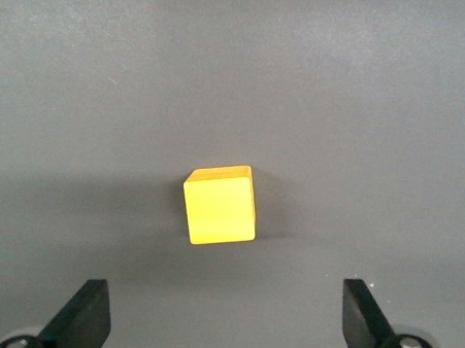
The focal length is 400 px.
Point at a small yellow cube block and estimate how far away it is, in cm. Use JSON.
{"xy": [218, 205], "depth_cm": 29.9}
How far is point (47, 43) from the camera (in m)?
0.334
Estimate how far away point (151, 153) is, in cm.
34.6
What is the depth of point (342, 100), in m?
0.337
